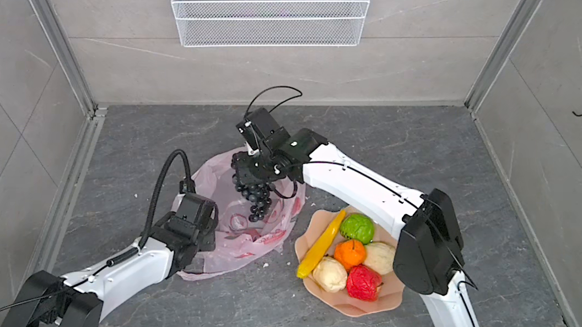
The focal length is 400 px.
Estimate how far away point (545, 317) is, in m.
0.838
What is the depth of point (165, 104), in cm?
123.9
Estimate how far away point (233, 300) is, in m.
0.861
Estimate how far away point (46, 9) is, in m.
0.990
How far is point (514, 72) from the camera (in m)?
1.089
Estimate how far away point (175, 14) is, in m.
0.889
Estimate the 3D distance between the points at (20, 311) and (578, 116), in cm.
103.6
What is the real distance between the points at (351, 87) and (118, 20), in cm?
68.7
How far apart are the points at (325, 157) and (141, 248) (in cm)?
30.8
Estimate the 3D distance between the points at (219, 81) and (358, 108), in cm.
43.2
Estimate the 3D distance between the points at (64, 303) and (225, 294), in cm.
45.0
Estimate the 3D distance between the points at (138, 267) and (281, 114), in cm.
74.3
